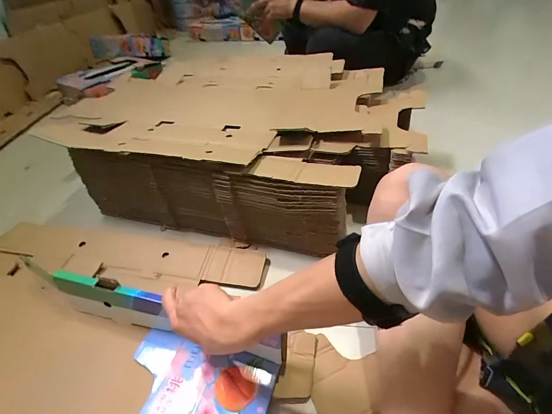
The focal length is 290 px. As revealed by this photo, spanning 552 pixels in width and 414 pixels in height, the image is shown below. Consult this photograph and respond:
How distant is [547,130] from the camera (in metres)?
0.192

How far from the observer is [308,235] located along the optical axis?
54.8cm

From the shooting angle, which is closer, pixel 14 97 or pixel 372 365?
pixel 372 365

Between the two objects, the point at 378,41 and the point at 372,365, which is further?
the point at 378,41

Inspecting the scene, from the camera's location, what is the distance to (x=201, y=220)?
2.020 ft

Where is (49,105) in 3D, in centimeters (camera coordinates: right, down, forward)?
(-105.7, -47.3, 135.9)

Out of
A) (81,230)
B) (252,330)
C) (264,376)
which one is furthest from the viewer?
(81,230)

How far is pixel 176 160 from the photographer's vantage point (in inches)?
21.25

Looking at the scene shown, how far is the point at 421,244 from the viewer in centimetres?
19.4

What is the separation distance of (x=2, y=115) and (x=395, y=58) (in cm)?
168.8

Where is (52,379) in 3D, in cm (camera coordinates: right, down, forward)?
(-33.8, 26.2, 43.9)

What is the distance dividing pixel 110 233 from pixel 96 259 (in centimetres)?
8.2

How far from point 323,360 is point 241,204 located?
0.964 ft

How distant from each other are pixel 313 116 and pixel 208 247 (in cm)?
47.1

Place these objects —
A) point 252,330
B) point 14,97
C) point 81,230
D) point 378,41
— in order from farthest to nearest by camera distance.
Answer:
point 14,97, point 378,41, point 81,230, point 252,330

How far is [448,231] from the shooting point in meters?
0.187

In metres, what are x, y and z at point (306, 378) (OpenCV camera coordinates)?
(0.043, 0.247, 0.419)

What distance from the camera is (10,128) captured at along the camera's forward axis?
1274 millimetres

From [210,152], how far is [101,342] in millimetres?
371

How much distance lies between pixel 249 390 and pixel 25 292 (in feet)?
1.534

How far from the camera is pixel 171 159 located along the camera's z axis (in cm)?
54.2

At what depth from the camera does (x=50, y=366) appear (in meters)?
0.453

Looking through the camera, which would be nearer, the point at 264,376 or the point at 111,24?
the point at 264,376
